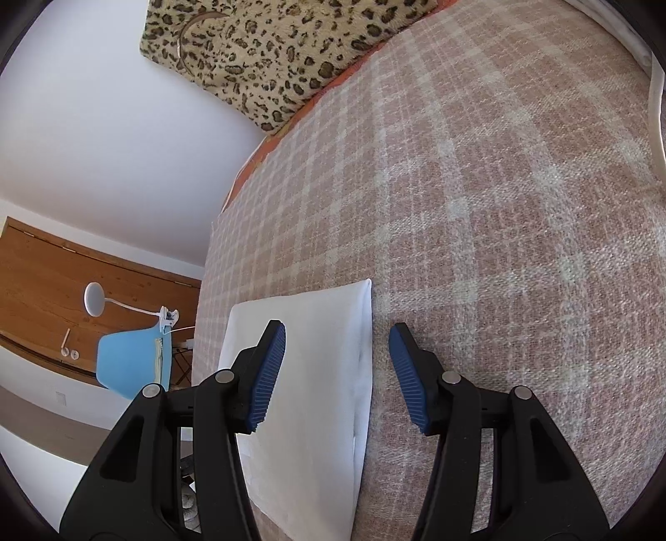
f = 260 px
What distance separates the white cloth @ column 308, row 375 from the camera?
approx. 0.155 meters
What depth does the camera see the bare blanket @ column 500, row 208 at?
approx. 0.093 meters
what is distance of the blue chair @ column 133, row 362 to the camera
approx. 0.842 meters
